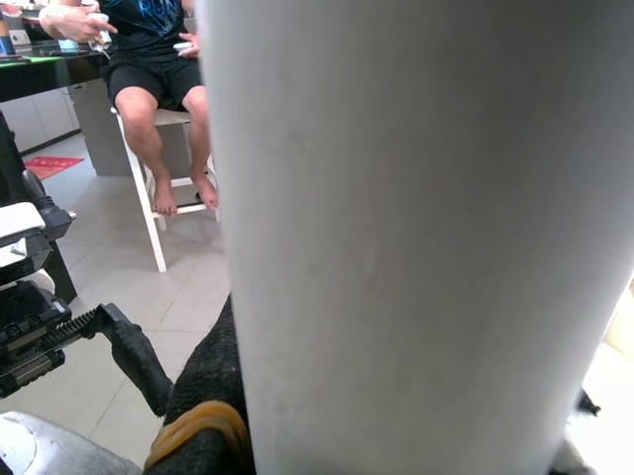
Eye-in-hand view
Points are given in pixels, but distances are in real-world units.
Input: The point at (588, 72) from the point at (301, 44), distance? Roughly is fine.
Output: 3 centimeters
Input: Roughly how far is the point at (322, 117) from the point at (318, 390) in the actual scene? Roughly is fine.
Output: 4 centimeters
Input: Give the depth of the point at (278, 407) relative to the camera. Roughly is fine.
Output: 7 centimeters
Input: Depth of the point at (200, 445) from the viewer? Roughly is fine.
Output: 6 centimeters
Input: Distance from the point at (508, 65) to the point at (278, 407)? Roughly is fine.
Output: 6 centimeters
